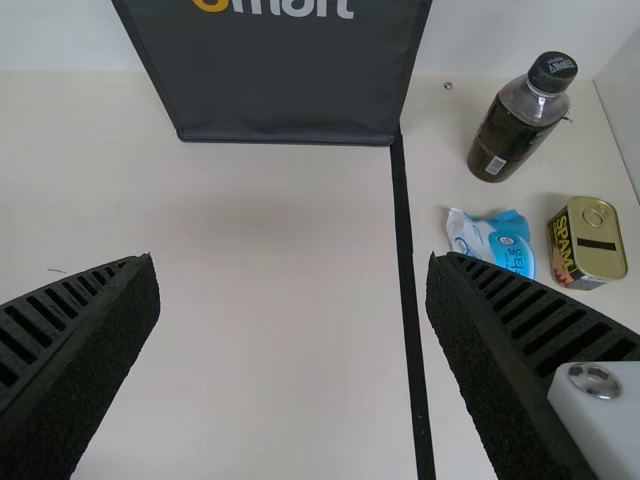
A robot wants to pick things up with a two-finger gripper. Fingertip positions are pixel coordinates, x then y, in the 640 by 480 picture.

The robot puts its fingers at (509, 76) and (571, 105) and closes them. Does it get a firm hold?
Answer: Yes

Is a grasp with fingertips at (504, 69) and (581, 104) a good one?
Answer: Yes

